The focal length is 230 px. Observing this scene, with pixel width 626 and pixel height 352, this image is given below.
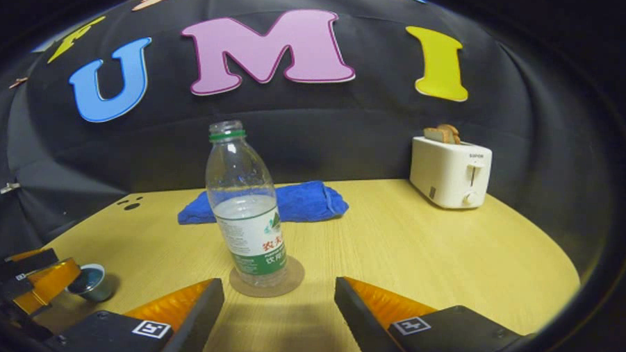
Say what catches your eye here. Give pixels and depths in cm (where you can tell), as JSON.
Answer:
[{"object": "toaster", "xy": [451, 171], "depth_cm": 38.1}, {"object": "towel", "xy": [303, 200], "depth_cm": 45.6}, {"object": "coaster", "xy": [269, 291], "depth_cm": 22.6}, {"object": "water bottle", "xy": [246, 207]}]

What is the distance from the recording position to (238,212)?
0.190m

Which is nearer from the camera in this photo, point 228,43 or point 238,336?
point 238,336

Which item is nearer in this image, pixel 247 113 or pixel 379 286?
pixel 379 286

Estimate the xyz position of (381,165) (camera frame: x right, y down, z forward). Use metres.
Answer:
(0.191, -0.036, 0.593)

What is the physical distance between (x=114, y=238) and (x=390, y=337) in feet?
1.792

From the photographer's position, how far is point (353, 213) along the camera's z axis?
16.86 inches

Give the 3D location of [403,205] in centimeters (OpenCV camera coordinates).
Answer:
(19.7, 6.7, 44.7)

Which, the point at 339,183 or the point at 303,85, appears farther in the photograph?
the point at 339,183

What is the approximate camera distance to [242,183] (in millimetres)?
187

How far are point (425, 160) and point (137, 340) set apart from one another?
55.7 centimetres

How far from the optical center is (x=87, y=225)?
37.5cm

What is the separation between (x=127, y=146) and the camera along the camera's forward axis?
0.463 metres

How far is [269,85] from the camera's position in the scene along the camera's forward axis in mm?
458

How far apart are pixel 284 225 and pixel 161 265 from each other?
0.234 metres

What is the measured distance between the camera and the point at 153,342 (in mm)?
45

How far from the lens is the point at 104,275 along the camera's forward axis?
170mm

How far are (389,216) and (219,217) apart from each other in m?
0.320
